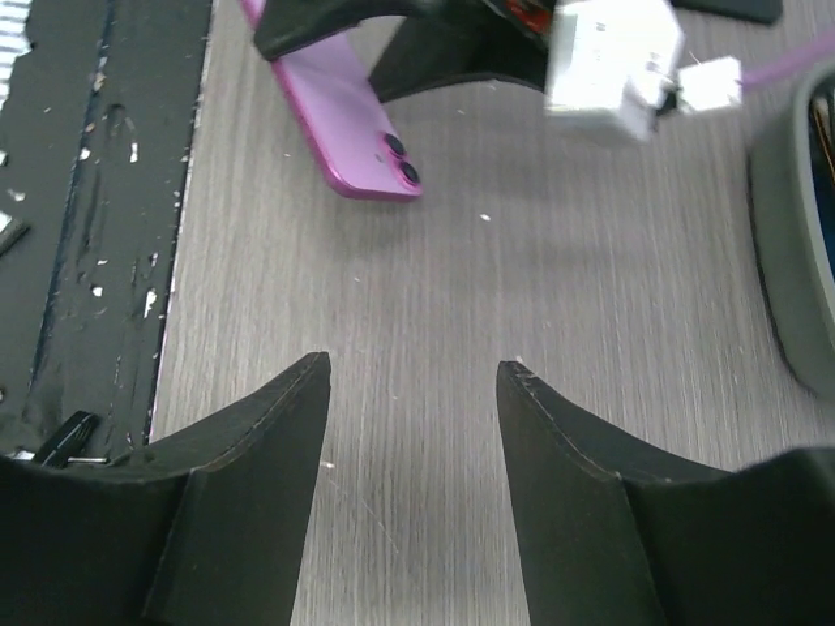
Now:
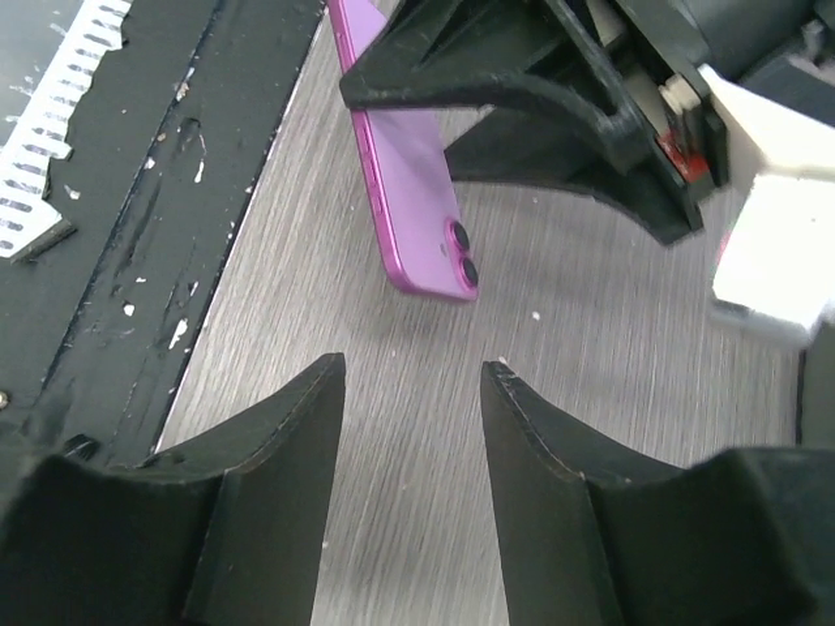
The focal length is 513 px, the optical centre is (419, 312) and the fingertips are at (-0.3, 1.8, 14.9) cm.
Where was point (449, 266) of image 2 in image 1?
[388, 171]
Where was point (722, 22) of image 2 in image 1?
out of view
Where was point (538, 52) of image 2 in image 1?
out of view
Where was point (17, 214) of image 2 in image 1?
out of view
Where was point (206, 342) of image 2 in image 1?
[177, 305]
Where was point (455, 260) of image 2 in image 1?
[393, 165]
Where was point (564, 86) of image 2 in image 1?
out of view
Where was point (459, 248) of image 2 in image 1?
[396, 155]
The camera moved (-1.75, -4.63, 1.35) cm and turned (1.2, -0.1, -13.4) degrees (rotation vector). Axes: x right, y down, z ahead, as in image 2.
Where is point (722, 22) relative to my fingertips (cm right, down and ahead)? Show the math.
In image 1: out of view, so can't triangulate
Depth by eye ≈ 14.8 cm
Right of the camera ≈ 8.9 cm
Down from the camera ≈ -8.5 cm
From the fingertips = (right, down, depth) − fingertips = (8.9, -8.5, 14.8) − (-0.3, 1.8, 14.9) = (9.2, -10.3, -0.1) cm
Between the fingers? no
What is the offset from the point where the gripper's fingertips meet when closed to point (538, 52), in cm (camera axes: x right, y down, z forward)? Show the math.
In image 1: out of view, so can't triangulate
Depth by eye ≈ 14.5 cm
Right of the camera = (x − centre x) × depth ÷ focal length = (538 − 419) × 14.5 ÷ 513 = 3.4 cm
Down from the camera = (y − centre y) × depth ÷ focal length = (52 − 312) × 14.5 ÷ 513 = -7.3 cm
From the fingertips = (right, down, depth) − fingertips = (3.4, -7.3, 14.5) − (-0.3, 1.8, 14.9) = (3.7, -9.1, -0.4) cm
Between the fingers? no
